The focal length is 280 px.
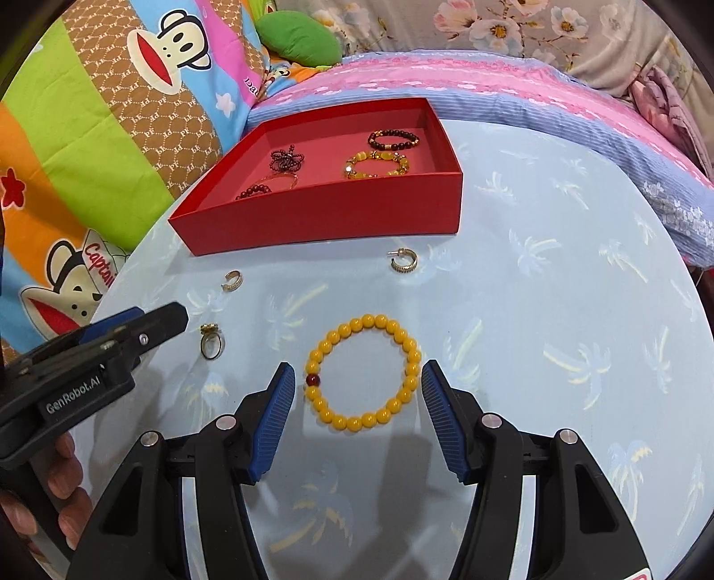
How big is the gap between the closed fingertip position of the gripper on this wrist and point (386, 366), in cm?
1.9

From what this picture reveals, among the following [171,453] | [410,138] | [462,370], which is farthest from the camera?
[410,138]

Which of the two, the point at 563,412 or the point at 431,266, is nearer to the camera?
the point at 563,412

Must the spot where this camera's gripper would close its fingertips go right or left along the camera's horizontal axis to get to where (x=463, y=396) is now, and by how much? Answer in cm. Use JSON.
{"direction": "right", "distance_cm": 3.5}

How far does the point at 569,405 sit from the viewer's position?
0.349 feet

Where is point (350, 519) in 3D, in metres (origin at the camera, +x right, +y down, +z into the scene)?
(-0.004, 0.102, 0.099)

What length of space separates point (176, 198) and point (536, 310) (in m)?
0.479

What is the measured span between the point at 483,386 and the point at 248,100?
25.75 inches

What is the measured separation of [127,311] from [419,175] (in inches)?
8.55

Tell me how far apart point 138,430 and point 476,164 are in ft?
1.270

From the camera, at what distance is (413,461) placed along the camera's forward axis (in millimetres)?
111

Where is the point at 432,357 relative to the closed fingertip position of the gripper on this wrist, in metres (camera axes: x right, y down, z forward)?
(0.038, -0.006, 0.011)

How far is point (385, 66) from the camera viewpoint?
60.2cm

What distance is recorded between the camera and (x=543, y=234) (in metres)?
0.175

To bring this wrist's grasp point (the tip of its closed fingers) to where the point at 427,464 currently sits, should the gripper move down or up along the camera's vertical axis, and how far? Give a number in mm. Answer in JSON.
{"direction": "down", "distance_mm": 39}

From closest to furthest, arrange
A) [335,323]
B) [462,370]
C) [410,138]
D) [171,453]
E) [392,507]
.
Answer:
1. [171,453]
2. [392,507]
3. [462,370]
4. [335,323]
5. [410,138]

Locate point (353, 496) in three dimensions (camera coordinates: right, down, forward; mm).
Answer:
(-2, 91, 106)

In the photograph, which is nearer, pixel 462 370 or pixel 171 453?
pixel 171 453

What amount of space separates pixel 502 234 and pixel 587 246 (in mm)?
78

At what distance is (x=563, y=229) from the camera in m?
0.176

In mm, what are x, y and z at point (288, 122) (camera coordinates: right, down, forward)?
(-101, -256, 331)

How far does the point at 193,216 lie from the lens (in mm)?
190

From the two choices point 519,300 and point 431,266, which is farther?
point 431,266

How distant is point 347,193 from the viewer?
0.552ft

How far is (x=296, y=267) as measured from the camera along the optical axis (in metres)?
0.197

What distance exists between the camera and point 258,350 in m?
0.162

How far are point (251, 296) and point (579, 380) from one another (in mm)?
220
